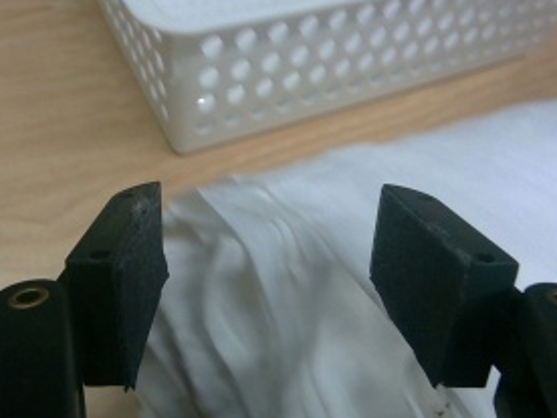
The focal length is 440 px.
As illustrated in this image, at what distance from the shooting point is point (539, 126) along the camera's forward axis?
0.275 m

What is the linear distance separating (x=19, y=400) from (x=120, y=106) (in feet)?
0.691

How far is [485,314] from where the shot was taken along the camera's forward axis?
0.077 m

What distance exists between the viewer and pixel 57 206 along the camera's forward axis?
0.639 feet

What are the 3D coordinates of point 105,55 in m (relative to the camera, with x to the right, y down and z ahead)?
(-0.104, -0.093, 0.253)

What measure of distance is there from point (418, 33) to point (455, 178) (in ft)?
0.259

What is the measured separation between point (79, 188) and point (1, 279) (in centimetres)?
5.4

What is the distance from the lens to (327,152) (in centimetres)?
23.9

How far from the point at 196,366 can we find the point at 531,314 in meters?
0.121

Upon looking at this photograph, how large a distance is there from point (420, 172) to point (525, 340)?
0.550ft

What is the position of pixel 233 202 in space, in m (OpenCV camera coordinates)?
(-0.021, -0.003, 0.193)

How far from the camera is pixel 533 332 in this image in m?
0.068

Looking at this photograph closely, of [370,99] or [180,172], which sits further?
[370,99]

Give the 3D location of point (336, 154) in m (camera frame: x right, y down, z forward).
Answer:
(0.029, -0.028, 0.228)

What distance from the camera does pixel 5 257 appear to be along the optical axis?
177mm

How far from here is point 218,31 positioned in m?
0.168

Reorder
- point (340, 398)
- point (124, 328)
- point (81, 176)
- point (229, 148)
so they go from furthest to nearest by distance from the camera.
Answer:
point (229, 148), point (81, 176), point (340, 398), point (124, 328)

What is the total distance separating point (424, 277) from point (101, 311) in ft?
0.194

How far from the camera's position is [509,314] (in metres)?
0.076

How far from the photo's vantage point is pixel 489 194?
0.234 meters

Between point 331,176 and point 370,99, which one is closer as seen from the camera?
point 331,176

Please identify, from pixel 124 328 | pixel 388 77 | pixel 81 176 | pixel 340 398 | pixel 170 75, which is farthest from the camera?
pixel 388 77

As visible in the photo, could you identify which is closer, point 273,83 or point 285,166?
point 273,83
